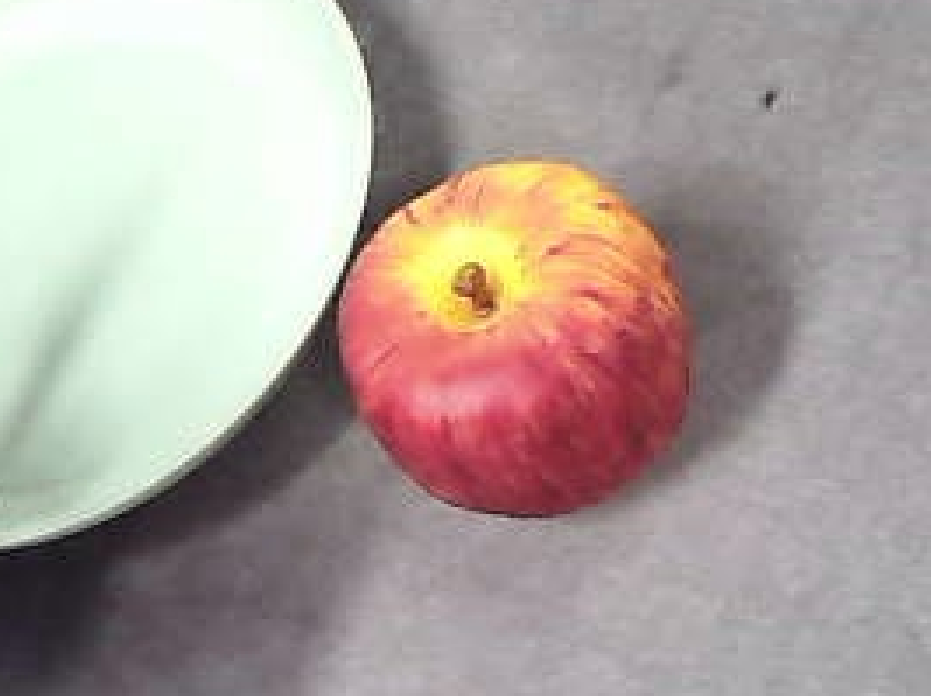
Teleop here, how wide is the apple so I can set the jaws?
Looks like 0.068m.
Depth-wise, which is further back, the apple or the green plate?
The green plate lies farther out.
dist the apple @ (519, 334) to the green plate @ (50, 211)?
They're about 0.188m apart.
